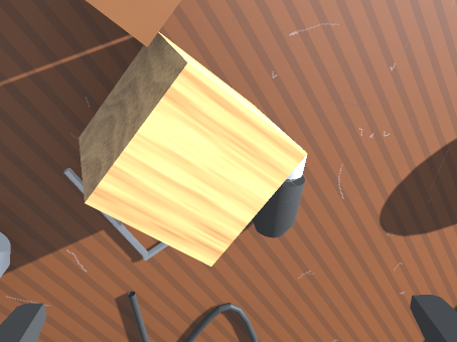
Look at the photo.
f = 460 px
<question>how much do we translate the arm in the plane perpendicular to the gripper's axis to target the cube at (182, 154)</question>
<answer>1.2 cm left; 1.6 cm up.</answer>
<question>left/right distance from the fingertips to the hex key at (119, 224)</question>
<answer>4.3 cm left.</answer>
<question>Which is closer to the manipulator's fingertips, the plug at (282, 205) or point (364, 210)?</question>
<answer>The plug at (282, 205).</answer>
